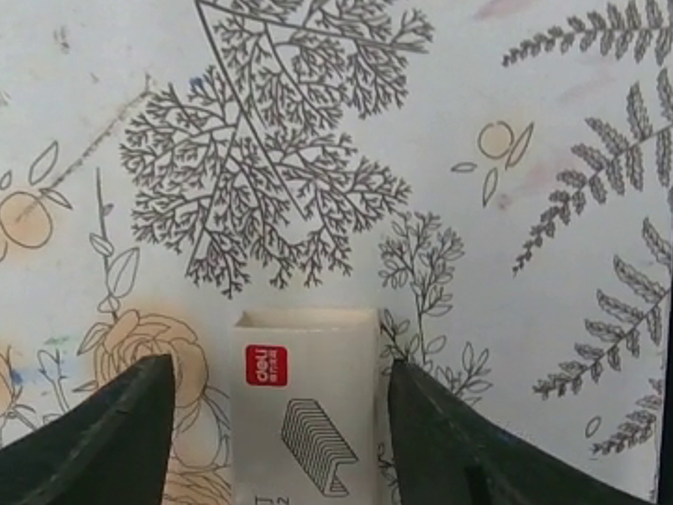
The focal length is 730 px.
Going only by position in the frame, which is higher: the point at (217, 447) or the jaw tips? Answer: the jaw tips
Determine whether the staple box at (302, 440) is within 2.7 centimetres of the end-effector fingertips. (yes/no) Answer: yes
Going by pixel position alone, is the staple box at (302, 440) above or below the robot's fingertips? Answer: below
